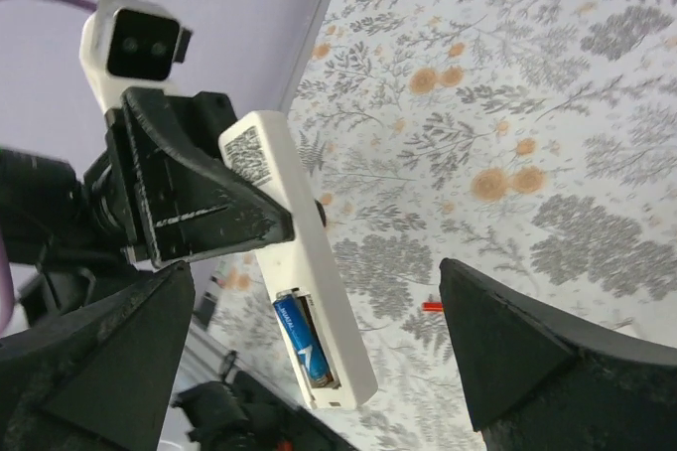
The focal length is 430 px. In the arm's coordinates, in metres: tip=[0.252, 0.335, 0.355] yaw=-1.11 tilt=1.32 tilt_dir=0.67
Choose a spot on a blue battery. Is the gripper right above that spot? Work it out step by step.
Blue battery: pixel (310, 354)
Spot straight below the gripper: (557, 340)
Error right in the image ≈ -0.046 m
Error up in the image ≈ -0.024 m
Image right, in the arm's axes = (cos(yaw), sin(yaw)) = (cos(-1.11), sin(-1.11)) = (0.445, -0.896)
Image up, in the arm's axes = (-sin(yaw), cos(yaw)) = (0.896, 0.445)
Move = error right × image right + error up × image up = -0.046 × (0.445, -0.896) + (-0.024) × (0.896, 0.445) = (-0.042, 0.031) m
Goal = tip + move = (0.252, 0.335) + (-0.042, 0.031) = (0.210, 0.366) m
Length of the move = √((-0.042)² + 0.031²) = 0.052 m
Lined up (within 0.02 m)? 0.052 ≥ 0.02, so no
